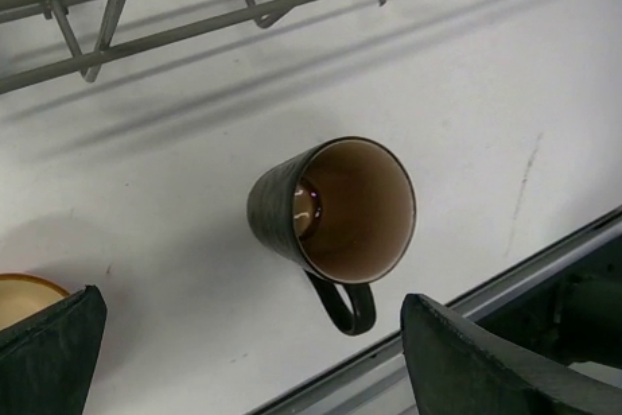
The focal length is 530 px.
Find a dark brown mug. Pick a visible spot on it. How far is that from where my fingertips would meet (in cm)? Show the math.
Where the fingertips would meet: pixel (250, 302), depth ~ 14.9 cm
Dark brown mug: pixel (334, 209), depth ~ 30.9 cm
Forward = object depth - fingertip depth = 30.9 - 14.9 = 16.0 cm
Right of the fingertips ~ 4.3 cm
Down from the fingertips ~ -3.5 cm
Straight-line distance = sqrt(forward**2 + right**2 + down**2) = sqrt(16.0**2 + 4.3**2 + (-3.5)**2) = 16.9 cm
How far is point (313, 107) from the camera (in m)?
0.323
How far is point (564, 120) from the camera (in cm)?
41.5
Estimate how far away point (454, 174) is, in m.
0.371
